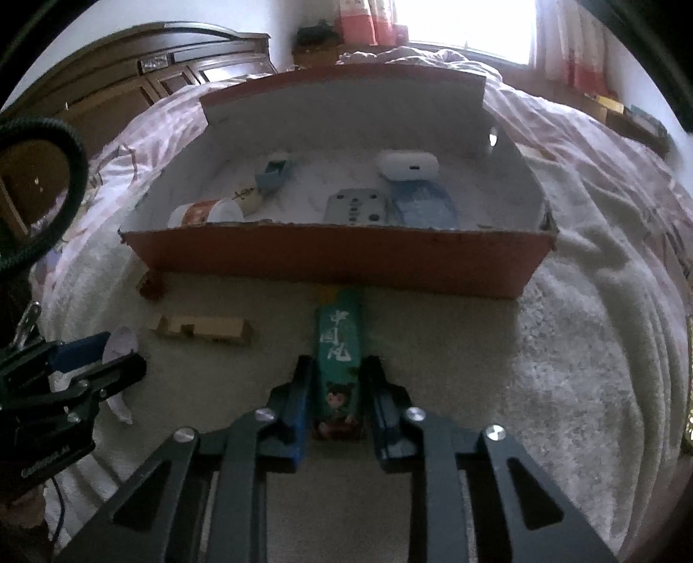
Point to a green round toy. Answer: I can't see the green round toy here.
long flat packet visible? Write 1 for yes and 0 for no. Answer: 1
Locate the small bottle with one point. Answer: (204, 212)
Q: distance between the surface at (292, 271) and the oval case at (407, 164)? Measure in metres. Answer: Roughly 0.105 metres.
